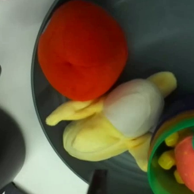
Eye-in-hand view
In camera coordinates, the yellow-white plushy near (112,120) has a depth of 0.282 m.
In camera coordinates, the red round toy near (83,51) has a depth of 0.252 m.
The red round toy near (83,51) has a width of 0.071 m.
